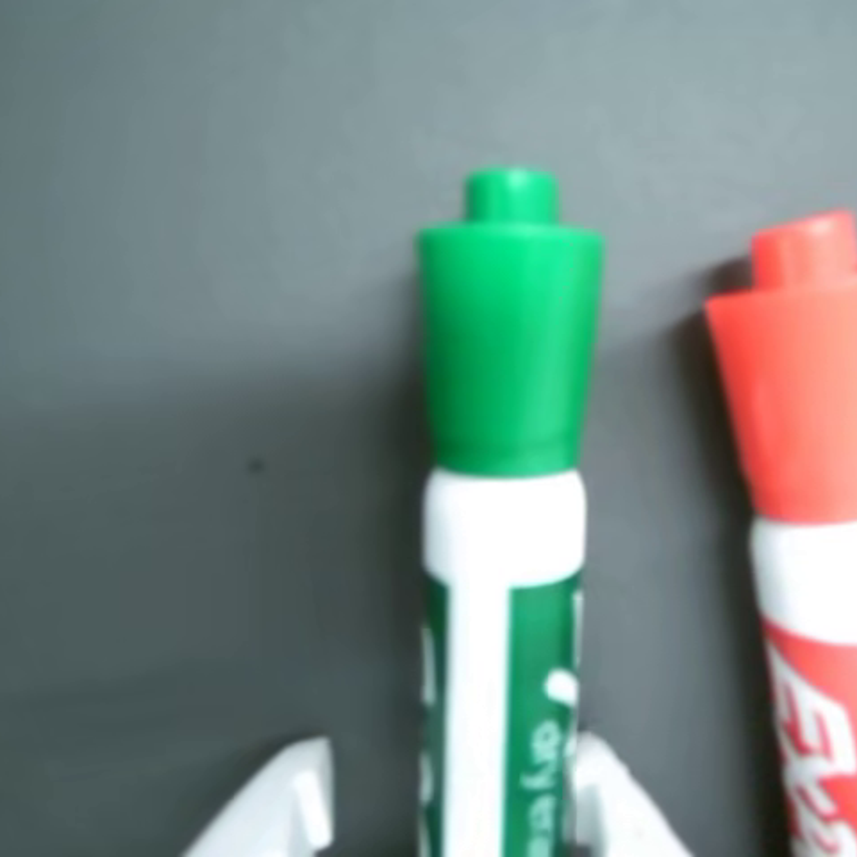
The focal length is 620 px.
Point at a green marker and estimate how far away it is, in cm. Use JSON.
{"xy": [509, 275], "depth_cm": 5.4}
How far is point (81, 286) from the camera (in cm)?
7.2
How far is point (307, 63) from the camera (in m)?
0.065
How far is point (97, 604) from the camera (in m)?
0.083
